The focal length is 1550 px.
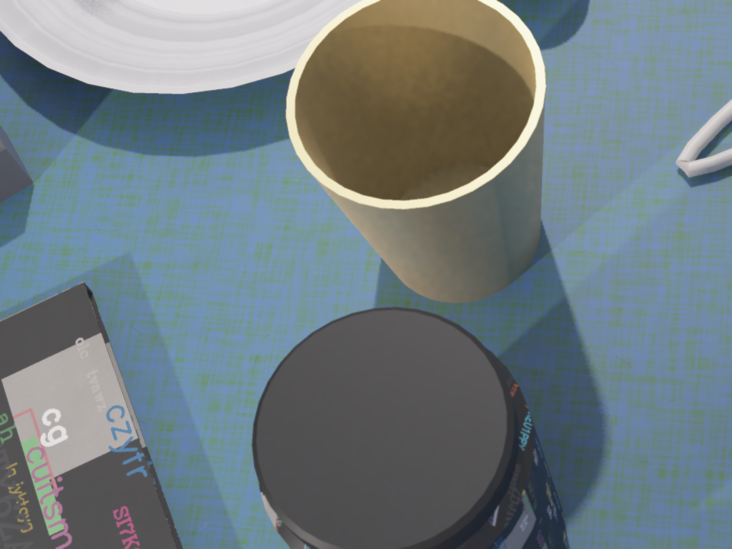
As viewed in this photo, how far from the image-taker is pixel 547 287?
2.006 feet

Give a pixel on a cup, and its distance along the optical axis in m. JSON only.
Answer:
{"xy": [428, 136], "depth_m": 0.623}

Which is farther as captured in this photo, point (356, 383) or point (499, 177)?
point (499, 177)

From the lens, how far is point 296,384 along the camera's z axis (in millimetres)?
474

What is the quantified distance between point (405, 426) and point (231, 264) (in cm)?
20.4

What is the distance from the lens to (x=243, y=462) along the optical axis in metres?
0.61

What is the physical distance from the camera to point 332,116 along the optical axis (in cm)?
57.7

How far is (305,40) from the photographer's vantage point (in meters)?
0.67

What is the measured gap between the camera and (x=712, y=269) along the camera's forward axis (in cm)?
60.0

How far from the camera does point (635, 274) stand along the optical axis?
0.61 m

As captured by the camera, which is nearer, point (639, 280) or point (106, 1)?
point (639, 280)

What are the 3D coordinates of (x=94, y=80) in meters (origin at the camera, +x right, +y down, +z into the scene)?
(-0.118, -0.085, 0.675)

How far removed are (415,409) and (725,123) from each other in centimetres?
22.9

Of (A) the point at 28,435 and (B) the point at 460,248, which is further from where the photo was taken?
(A) the point at 28,435

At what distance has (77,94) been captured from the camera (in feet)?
2.31

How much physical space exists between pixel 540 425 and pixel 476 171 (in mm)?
113

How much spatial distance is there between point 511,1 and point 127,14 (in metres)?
0.18

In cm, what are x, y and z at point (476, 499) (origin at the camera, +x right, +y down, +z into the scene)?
(3.2, 6.5, 44.6)
